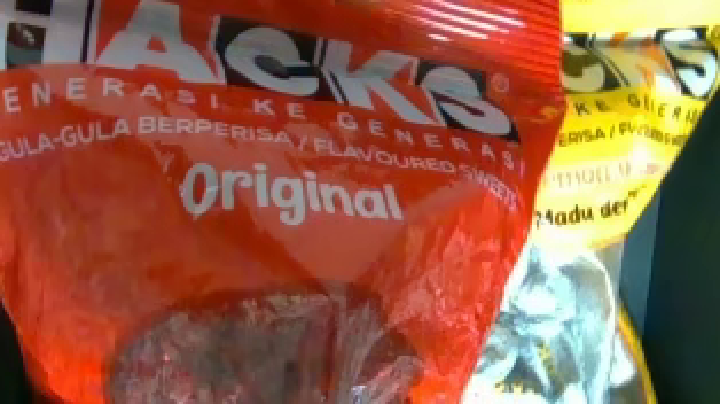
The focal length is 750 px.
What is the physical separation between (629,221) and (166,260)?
13.4 centimetres

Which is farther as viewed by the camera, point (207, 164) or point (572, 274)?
point (572, 274)

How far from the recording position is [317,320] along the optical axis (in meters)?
0.10

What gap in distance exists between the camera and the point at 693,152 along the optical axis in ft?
0.73

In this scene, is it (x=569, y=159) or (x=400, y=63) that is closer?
(x=400, y=63)

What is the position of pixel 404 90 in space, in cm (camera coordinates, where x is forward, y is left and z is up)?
(12.1, -0.7, 1.8)

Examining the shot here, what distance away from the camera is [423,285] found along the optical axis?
11.3 centimetres

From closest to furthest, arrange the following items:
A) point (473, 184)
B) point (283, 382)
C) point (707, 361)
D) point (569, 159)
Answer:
point (283, 382) < point (473, 184) < point (569, 159) < point (707, 361)

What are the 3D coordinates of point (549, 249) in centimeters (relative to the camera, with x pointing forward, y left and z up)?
(18.5, -4.6, -1.2)

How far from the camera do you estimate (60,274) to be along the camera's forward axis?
0.10m

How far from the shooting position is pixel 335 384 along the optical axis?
3.92 inches

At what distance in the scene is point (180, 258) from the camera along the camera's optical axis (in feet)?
0.33

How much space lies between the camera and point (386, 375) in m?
0.11

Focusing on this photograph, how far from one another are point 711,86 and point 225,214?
13.9 cm

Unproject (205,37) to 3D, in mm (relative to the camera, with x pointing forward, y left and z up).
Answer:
(108, 23, 24)

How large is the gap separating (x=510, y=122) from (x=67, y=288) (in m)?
0.08

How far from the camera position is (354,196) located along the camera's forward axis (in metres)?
0.11

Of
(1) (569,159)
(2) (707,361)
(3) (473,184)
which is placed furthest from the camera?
(2) (707,361)

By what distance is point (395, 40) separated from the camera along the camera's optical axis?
0.406 ft

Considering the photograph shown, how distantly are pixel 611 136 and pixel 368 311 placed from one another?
0.10 meters

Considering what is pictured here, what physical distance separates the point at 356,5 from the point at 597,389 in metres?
0.13

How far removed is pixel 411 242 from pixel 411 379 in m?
0.02
